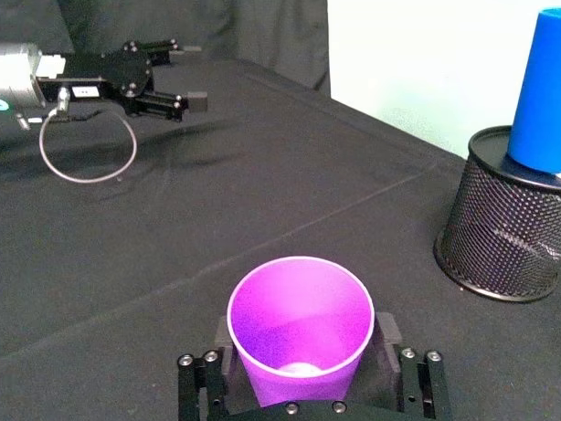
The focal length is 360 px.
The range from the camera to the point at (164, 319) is 25.3cm.
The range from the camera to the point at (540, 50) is 19.4cm.
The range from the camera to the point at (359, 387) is 20.8cm.
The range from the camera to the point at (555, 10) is 20.6cm.
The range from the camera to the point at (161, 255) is 30.6cm.
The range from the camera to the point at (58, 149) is 47.0cm.
